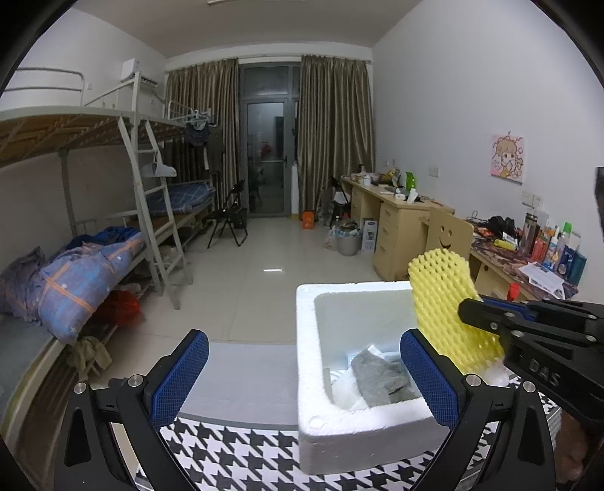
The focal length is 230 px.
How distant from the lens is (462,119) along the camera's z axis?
1.272 metres

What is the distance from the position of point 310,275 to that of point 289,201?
1952 mm

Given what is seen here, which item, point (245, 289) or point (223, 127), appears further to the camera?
point (223, 127)

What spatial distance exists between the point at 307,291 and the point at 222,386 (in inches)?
7.98

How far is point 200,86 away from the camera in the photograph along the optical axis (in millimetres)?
2560

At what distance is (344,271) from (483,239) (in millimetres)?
1389

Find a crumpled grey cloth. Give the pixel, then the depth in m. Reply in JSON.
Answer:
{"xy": [381, 378], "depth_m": 0.243}

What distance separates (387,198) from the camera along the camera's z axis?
178.0 cm

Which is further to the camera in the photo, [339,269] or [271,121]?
[271,121]

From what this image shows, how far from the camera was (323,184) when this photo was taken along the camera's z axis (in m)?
3.401

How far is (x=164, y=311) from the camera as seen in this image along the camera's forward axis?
1539mm

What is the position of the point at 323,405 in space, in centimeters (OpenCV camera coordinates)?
(1.3, 9.1, 12.9)

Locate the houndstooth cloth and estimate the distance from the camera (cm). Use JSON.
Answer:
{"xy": [245, 453], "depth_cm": 20.4}

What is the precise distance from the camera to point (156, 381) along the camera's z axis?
2.57 inches

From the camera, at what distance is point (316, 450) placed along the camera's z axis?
0.411 feet

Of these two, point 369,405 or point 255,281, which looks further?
point 255,281

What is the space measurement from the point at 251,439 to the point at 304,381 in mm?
172

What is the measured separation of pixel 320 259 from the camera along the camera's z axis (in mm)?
2410

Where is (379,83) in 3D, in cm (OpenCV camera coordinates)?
(113.2, -269.2, 257.6)

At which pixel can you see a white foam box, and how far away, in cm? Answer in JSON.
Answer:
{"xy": [340, 423], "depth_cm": 11.6}
